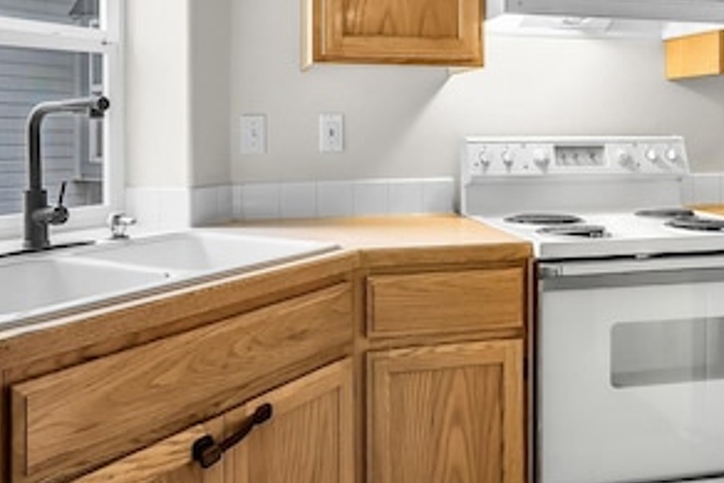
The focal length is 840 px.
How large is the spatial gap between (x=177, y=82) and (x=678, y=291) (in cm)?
142

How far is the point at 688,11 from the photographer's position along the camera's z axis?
2.17m

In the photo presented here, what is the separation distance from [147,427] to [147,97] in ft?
4.02

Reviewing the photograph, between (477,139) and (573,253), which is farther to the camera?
(477,139)

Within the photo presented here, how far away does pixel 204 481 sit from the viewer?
1.48 m

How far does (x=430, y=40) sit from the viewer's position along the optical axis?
2.18 metres

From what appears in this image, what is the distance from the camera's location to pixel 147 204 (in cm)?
235

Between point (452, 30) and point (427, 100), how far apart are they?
1.35 ft

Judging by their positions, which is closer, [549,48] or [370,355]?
[370,355]

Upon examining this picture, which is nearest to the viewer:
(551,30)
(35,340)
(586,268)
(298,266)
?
(35,340)

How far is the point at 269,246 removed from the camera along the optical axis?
1989mm

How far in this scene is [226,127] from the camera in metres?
2.44

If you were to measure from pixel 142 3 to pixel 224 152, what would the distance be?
0.46 m

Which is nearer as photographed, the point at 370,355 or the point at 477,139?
the point at 370,355

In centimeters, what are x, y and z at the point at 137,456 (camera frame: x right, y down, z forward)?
(-34, 33, 135)

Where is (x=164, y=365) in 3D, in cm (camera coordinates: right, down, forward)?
(-31, 20, 139)

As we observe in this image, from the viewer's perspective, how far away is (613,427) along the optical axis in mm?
2026

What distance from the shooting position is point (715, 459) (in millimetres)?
2080

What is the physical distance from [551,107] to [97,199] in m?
1.41

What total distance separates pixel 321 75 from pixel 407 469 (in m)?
1.18

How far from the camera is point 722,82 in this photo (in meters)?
2.80

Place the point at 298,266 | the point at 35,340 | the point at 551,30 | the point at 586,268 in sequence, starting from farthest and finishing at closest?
the point at 551,30 > the point at 586,268 > the point at 298,266 > the point at 35,340

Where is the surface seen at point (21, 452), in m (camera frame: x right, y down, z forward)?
(-0.44, 0.27, 1.16)
